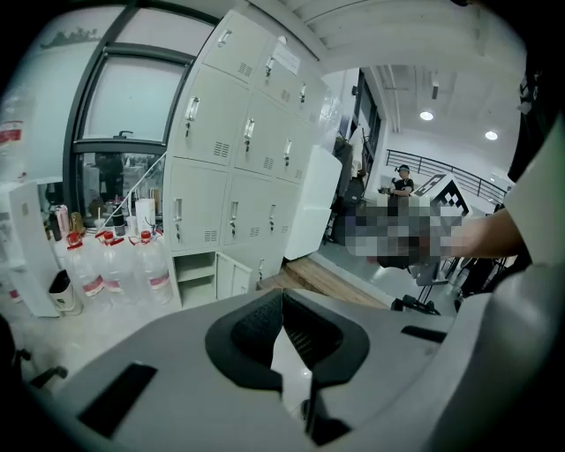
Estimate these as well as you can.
nearer of the spot at (283, 335) and the lockers near (242, 151) ... the lockers near (242, 151)
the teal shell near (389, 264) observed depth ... can't see any teal shell
